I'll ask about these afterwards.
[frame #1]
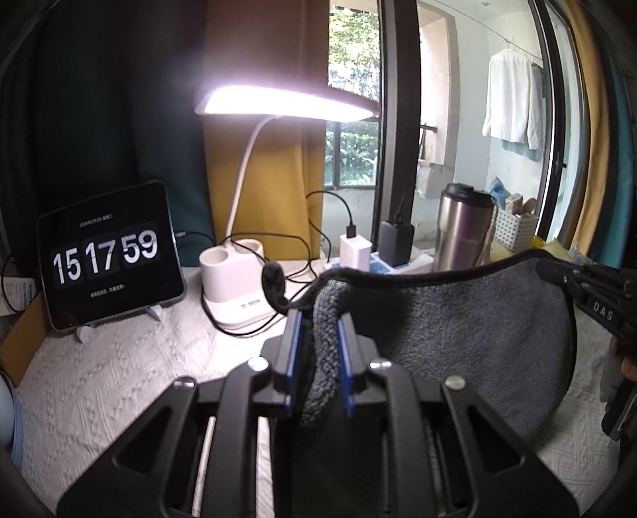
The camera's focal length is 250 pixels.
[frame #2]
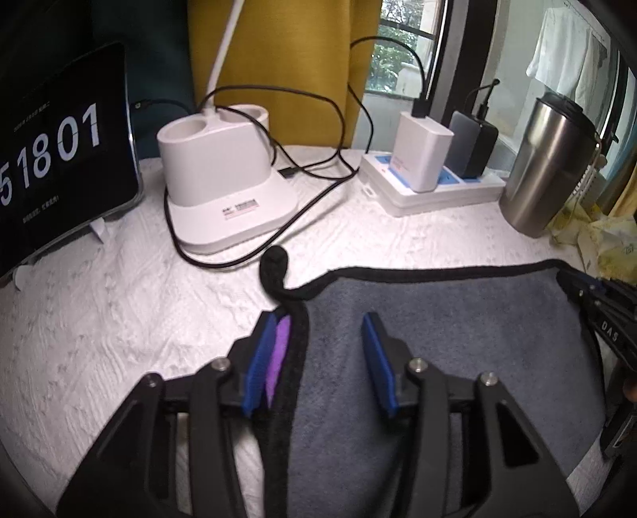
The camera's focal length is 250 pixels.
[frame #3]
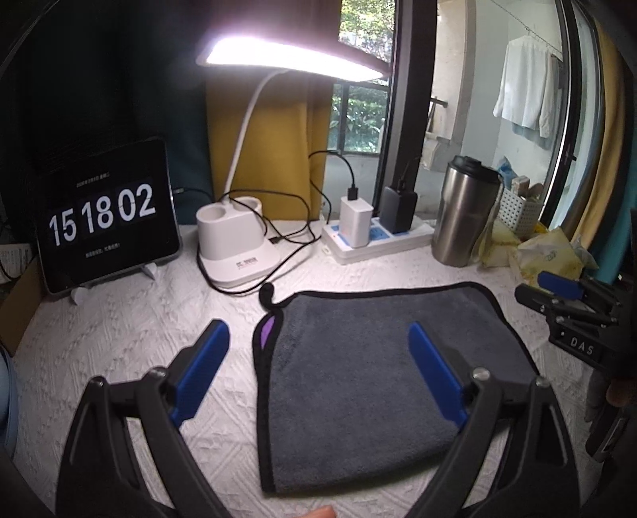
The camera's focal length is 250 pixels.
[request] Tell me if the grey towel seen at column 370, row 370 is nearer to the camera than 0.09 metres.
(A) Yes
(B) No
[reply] B
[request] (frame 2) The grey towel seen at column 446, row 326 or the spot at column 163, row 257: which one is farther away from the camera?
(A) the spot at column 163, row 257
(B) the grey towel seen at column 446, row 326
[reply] A
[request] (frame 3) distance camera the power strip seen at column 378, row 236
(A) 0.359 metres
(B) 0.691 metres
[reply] A
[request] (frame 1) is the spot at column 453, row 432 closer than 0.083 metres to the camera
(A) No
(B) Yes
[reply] B
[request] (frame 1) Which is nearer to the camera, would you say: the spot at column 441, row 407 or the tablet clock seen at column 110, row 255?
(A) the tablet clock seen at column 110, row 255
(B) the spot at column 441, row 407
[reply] B
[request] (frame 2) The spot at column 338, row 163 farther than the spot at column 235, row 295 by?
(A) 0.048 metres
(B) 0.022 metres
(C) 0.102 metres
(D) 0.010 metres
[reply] C
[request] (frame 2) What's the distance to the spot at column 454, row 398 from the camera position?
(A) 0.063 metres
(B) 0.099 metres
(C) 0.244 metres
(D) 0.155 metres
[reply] A
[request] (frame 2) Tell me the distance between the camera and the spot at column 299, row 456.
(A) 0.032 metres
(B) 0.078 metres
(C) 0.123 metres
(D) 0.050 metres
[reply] B
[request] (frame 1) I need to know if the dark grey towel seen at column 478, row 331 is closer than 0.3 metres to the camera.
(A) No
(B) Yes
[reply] B
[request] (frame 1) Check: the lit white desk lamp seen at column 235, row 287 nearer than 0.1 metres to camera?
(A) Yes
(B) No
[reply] B
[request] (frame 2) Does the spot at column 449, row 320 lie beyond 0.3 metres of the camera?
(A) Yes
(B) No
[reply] B
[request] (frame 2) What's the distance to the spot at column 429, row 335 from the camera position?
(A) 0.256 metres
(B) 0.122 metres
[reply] B
